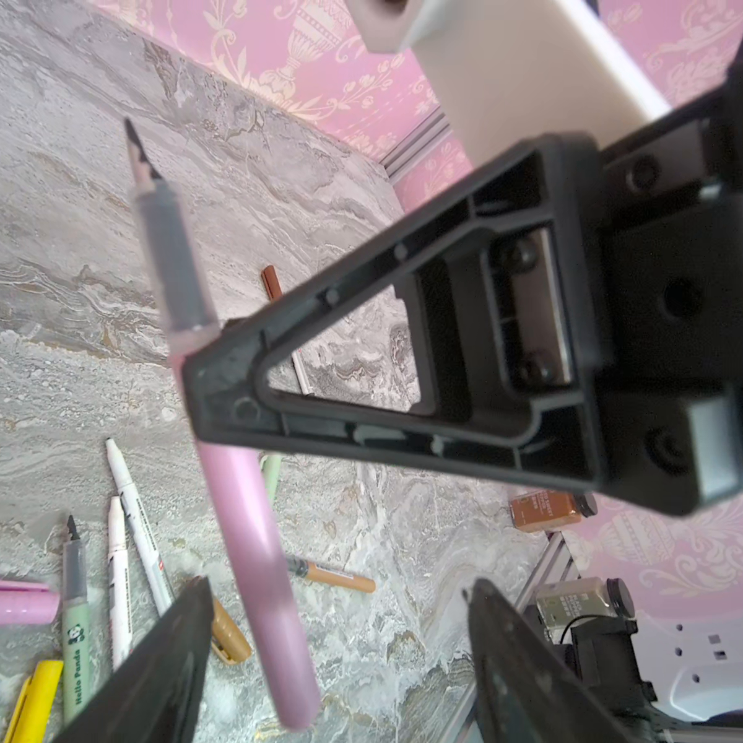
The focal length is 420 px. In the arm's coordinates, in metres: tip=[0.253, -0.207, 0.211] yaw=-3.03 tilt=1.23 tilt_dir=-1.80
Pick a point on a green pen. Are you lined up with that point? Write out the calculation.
Green pen: at (75, 615)
Going straight down, the gripper lands at: (63, 652)
Error right in the image ≈ 0.000 m
Error up in the image ≈ 0.014 m
Image right, in the arm's axes = (cos(yaw), sin(yaw)) = (cos(-3.03), sin(-3.03)) = (-0.994, -0.111)
Image up, in the arm's axes = (-sin(yaw), cos(yaw)) = (0.111, -0.994)
Move = error right * image right + error up * image up = 0.000 * (-0.994, -0.111) + 0.014 * (0.111, -0.994) = (0.002, -0.014) m
Goal = tip + move = (0.253, -0.207) + (0.002, -0.014) = (0.255, -0.221) m
Distance to move = sqrt(0.002^2 + (-0.014)^2) = 0.014 m
Lined up (within 0.02 m)? 0.014 < 0.02, so yes
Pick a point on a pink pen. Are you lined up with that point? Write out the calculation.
Pink pen: at (191, 326)
Going straight down, the gripper lands at: (63, 652)
Error right in the image ≈ -0.051 m, ignoring height (the point only appears right of the landing spot because of the viewpoint)
Error up in the image ≈ 0.039 m
Image right, in the arm's axes = (cos(yaw), sin(yaw)) = (cos(-3.03), sin(-3.03)) = (-0.994, -0.111)
Image up, in the arm's axes = (-sin(yaw), cos(yaw)) = (0.111, -0.994)
Move = error right * image right + error up * image up = -0.051 * (-0.994, -0.111) + 0.039 * (0.111, -0.994) = (0.055, -0.033) m
Goal = tip + move = (0.253, -0.207) + (0.055, -0.033) = (0.308, -0.240) m
Distance to move = sqrt(0.055^2 + (-0.033)^2) = 0.064 m
Lined up (within 0.02 m)? 0.064 >= 0.02, so no
